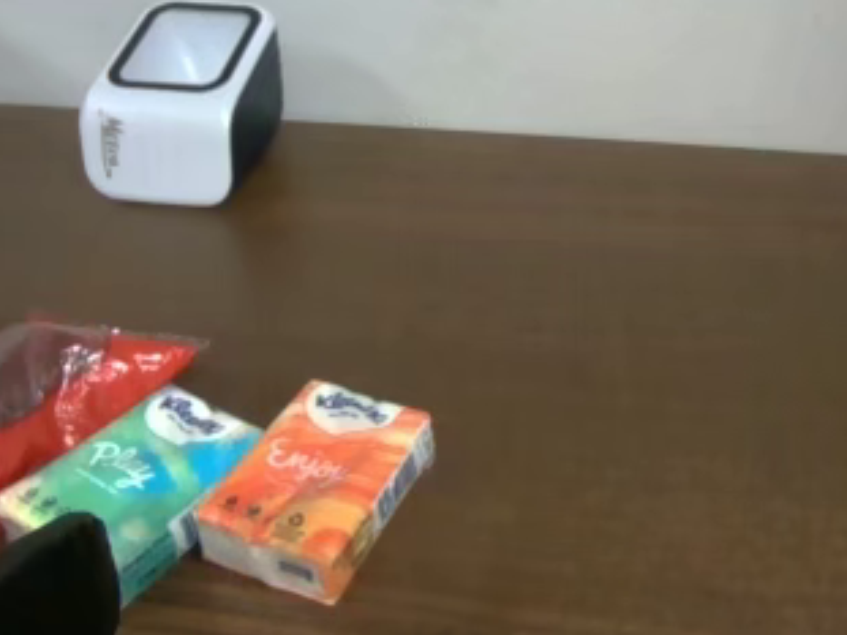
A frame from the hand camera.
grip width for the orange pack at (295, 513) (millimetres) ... 52
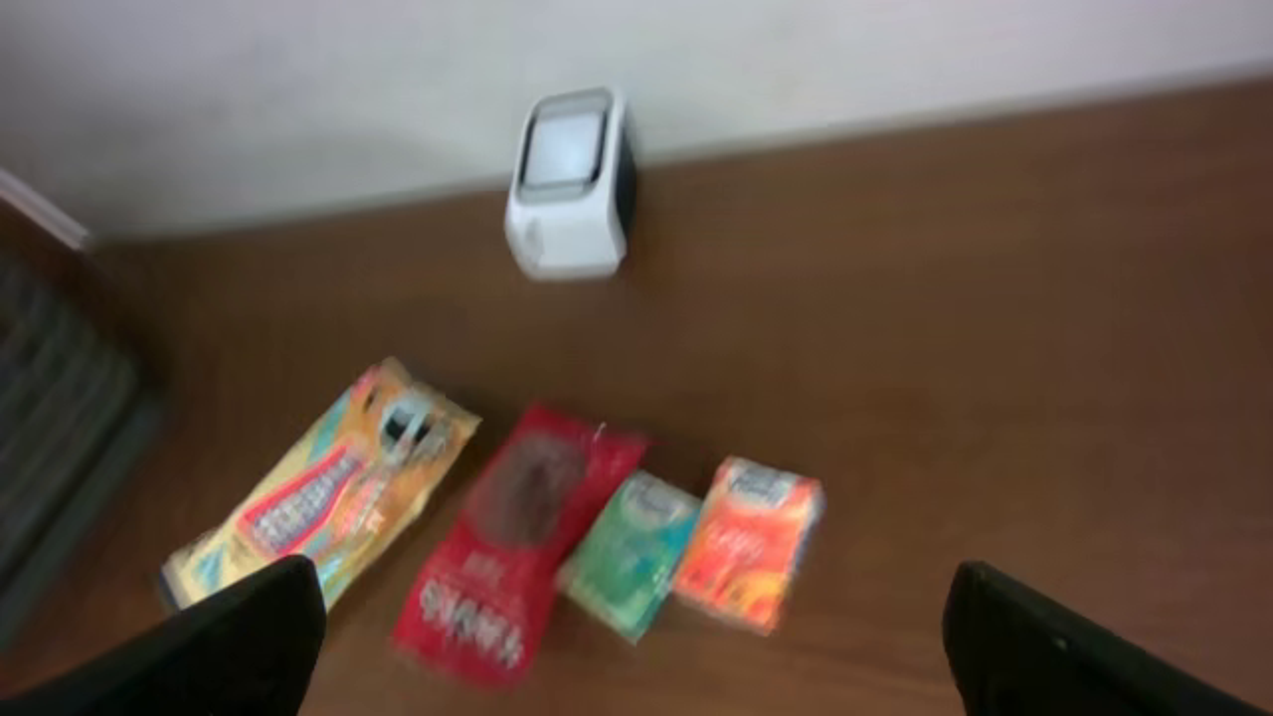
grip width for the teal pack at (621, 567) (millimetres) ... 51
